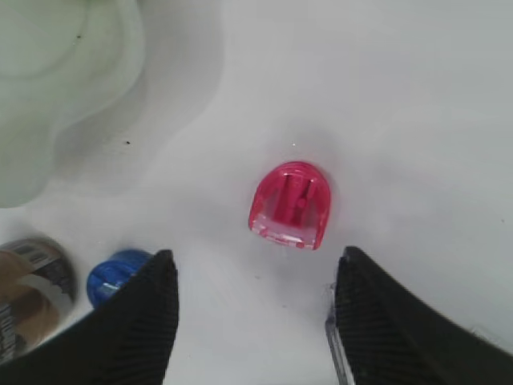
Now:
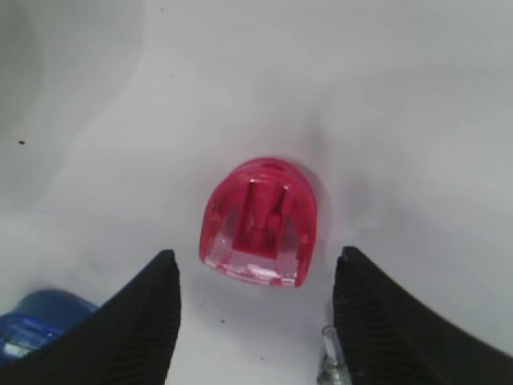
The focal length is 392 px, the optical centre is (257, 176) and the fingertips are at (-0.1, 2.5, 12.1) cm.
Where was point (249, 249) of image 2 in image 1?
[283, 221]
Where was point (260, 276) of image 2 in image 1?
[289, 240]
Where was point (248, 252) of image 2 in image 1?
[282, 223]
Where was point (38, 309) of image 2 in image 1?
[127, 259]
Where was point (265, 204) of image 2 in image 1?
[296, 190]
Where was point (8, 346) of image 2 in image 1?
[104, 285]
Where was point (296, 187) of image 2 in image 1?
[318, 180]
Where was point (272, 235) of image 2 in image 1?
[299, 212]
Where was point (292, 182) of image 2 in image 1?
[316, 176]
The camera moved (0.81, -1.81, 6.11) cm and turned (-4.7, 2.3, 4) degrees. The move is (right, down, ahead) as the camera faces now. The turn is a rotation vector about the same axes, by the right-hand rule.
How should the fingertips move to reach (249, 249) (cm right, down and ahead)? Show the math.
Same point in image 1: (283, 221)
Lens distortion: small
With the camera's turn undone = (283, 221) rotated by (4.7, -2.3, -4) degrees = (269, 187)
Parallax in y = 187 - 249 = -62 px
Pixels from centre = 187 - 176 = 11 px
Depth = (focal length * move down - pixels from centre * move ahead) / parallax = (392 * (-1.81) - 11 * 6.11) / (-62) = (-709.52 - 67.21) / (-62) = -776.73 / (-62) = 12.5 cm
Right of the camera = (x - centre x) * depth / focal length = (249 - 257) * 12.5 / 392 = -0.3 cm
Down from the camera = (y - centre y) * depth / focal length = (249 - 176) * 12.5 / 392 = 2.3 cm
Offset = (right, down, depth) - fingertips = (-0.3, 2.3, 12.5) - (-0.1, 2.5, 12.1) = (-0.2, -0.2, 0.4) cm
Between the fingers? yes
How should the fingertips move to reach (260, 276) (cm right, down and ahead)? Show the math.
Same point in image 1: (289, 240)
Lens distortion: small
With the camera's turn undone = (289, 240) rotated by (4.7, -2.3, -4) degrees = (276, 205)
Parallax in y = 205 - 276 = -71 px
Pixels from centre = 205 - 176 = 29 px
Depth = (focal length * move down - pixels from centre * move ahead) / parallax = (392 * (-1.81) - 29 * 6.11) / (-71) = (-709.52 - 177.19) / (-71) = -886.71 / (-71) = 12.5 cm
Right of the camera = (x - centre x) * depth / focal length = (260 - 257) * 12.5 / 392 = 0.1 cm
Down from the camera = (y - centre y) * depth / focal length = (276 - 176) * 12.5 / 392 = 3.2 cm
Offset = (right, down, depth) - fingertips = (0.1, 3.2, 12.5) - (-0.1, 2.5, 12.1) = (0.2, 0.7, 0.4) cm
Between the fingers? yes
